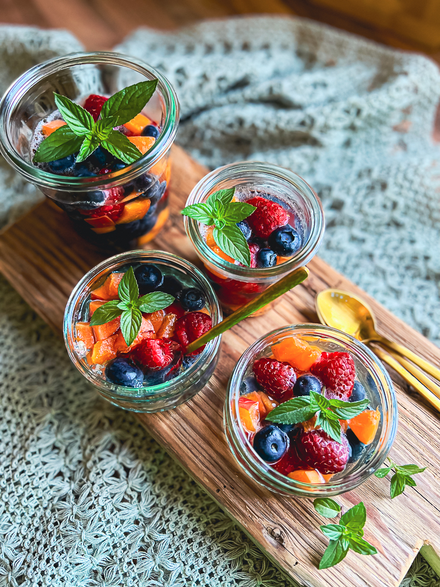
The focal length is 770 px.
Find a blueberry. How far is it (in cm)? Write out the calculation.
Pixel: (270, 443)
Opposite edges: (268, 425), (272, 462)
Span in pixels = sqrt((272 - 268)^2 + (462 - 425)^2) = 37 px
Physical span: about 1.5 cm
Distance from the camera = focal length * physical span / span in pixels = 770 * 1.5 / 37 = 31.2 cm
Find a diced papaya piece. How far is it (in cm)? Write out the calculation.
Pixel: (296, 353)
Opposite edges: (272, 347), (318, 358)
Span in pixels = sqrt((318 - 272)^2 + (358 - 347)^2) = 47 px
Physical span: about 2.1 cm
Distance from the camera = focal length * physical span / span in pixels = 770 * 2.1 / 47 = 34.4 cm
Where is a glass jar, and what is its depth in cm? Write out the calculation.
Pixel: (374, 394)
Opposite edges: (239, 464), (383, 367)
Span in pixels = sqrt((383 - 239)^2 + (464 - 367)^2) = 174 px
Physical span: about 7.5 cm
Distance from the camera = focal length * physical span / span in pixels = 770 * 7.5 / 174 = 33.2 cm
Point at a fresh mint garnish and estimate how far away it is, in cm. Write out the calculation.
Pixel: (98, 130)
Opposite edges: (33, 157), (155, 87)
Span in pixels = sqrt((155 - 33)^2 + (157 - 87)^2) = 141 px
Physical span: about 6.2 cm
Distance from the camera = focal length * physical span / span in pixels = 770 * 6.2 / 141 = 33.9 cm
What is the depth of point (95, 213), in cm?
35.0
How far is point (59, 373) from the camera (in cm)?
39.4
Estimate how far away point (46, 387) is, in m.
0.390
